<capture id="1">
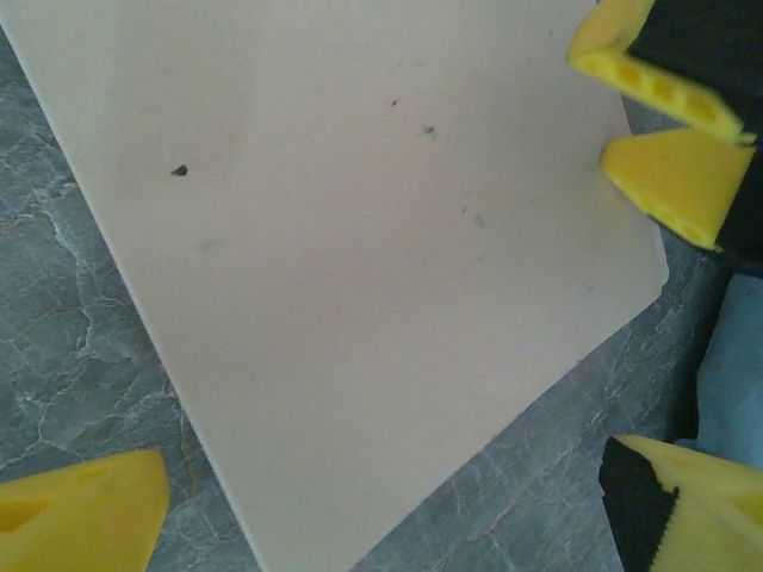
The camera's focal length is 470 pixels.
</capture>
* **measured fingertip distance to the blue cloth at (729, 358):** 231 millimeters
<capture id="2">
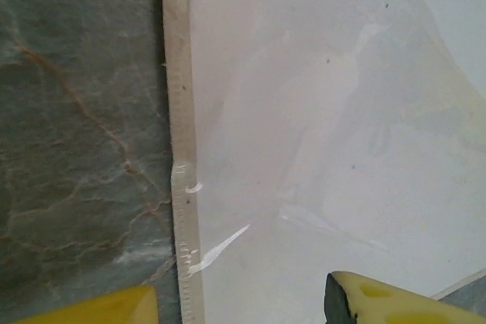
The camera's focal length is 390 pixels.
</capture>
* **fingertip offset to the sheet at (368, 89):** Right by 43 millimeters, up by 34 millimeters, forward by 57 millimeters
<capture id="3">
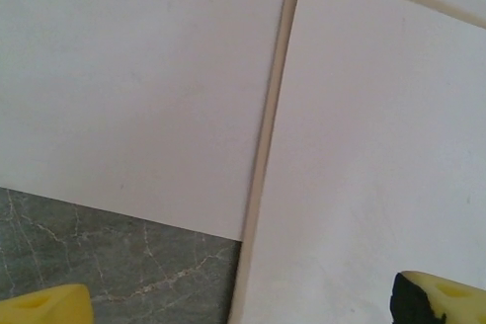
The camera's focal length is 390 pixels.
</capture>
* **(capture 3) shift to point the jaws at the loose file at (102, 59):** Left by 56 millimeters, up by 36 millimeters
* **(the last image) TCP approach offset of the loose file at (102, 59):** 86 millimeters
